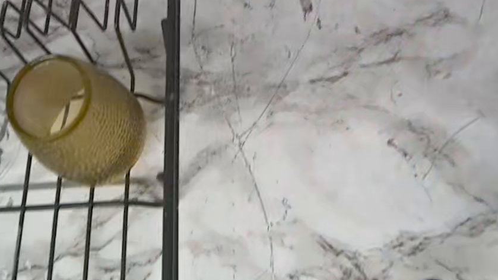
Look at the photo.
[request] What does the amber tumbler measure lengthwise?
[reply] 9.1 centimetres
[request] How far does the amber tumbler lie from the point of view of this shot?
[reply] 21.7 centimetres
